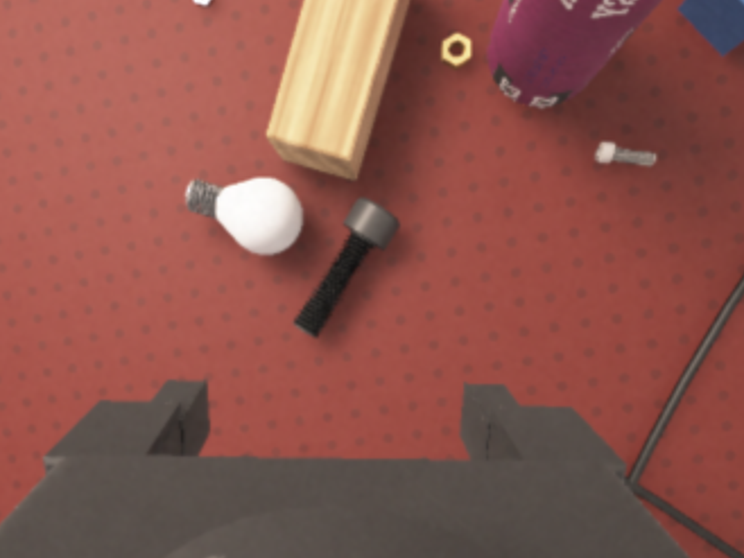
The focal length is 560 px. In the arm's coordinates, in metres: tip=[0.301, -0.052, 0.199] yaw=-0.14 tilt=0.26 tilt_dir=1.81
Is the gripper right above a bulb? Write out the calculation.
Bulb: at (249, 211)
Where the gripper would land: (360, 361)
Gap right in the picture ≈ -0.050 m
Gap up in the picture ≈ 0.072 m
Picture right, in the arm's axes = (cos(yaw), sin(yaw)) = (cos(-0.14), sin(-0.14)) = (0.990, -0.140)
Picture up, in the arm's axes = (-sin(yaw), cos(yaw)) = (0.140, 0.990)
Move = gap right × picture right + gap up × picture up = -0.050 × (0.990, -0.140) + 0.072 × (0.140, 0.990) = (-0.039, 0.078) m
New position = tip + move = (0.301, -0.052) + (-0.039, 0.078) = (0.262, 0.026) m
Length of the move = √((-0.039)² + 0.078²) = 0.087 m
Lined up (within 0.02 m)? 0.087 ≥ 0.02, so no
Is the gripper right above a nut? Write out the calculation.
Nut: at (455, 44)
Where the gripper would land: (360, 361)
Gap right in the picture ≈ 0.044 m
Gap up in the picture ≈ 0.158 m
Picture right, in the arm's axes = (cos(yaw), sin(yaw)) = (cos(-0.14), sin(-0.14)) = (0.990, -0.140)
Picture up, in the arm's axes = (-sin(yaw), cos(yaw)) = (0.140, 0.990)
Move = gap right × picture right + gap up × picture up = 0.044 × (0.990, -0.140) + 0.158 × (0.140, 0.990) = (0.066, 0.150) m
New position = tip + move = (0.301, -0.052) + (0.066, 0.150) = (0.367, 0.098) m
Length of the move = √(0.066² + 0.150²) = 0.164 m
Lined up (within 0.02 m)? 0.164 ≥ 0.02, so no
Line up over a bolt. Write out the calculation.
Bolt: at (362, 238)
Where the gripper would land: (360, 361)
Gap right in the picture ≈ 0.001 m
Gap up in the picture ≈ 0.062 m
Picture right, in the arm's axes = (cos(yaw), sin(yaw)) = (cos(-0.14), sin(-0.14)) = (0.990, -0.140)
Picture up, in the arm's axes = (-sin(yaw), cos(yaw)) = (0.140, 0.990)
Move = gap right × picture right + gap up × picture up = 0.001 × (0.990, -0.140) + 0.062 × (0.140, 0.990) = (0.010, 0.061) m
New position = tip + move = (0.301, -0.052) + (0.010, 0.061) = (0.311, 0.009) m
Length of the move = √(0.010² + 0.061²) = 0.062 m
Lined up before moving (within 0.02 m)? 0.062 ≥ 0.02, so no
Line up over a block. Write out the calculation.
Block: at (344, 44)
Where the gripper would land: (360, 361)
Gap right in the picture ≈ -0.006 m
Gap up in the picture ≈ 0.142 m
Picture right, in the arm's axes = (cos(yaw), sin(yaw)) = (cos(-0.14), sin(-0.14)) = (0.990, -0.140)
Picture up, in the arm's axes = (-sin(yaw), cos(yaw)) = (0.140, 0.990)
Move = gap right × picture right + gap up × picture up = -0.006 × (0.990, -0.140) + 0.142 × (0.140, 0.990) = (0.014, 0.141) m
New position = tip + move = (0.301, -0.052) + (0.014, 0.141) = (0.315, 0.089) m
Length of the move = √(0.014² + 0.141²) = 0.142 m
Lined up before moving (within 0.02 m)? 0.142 ≥ 0.02, so no
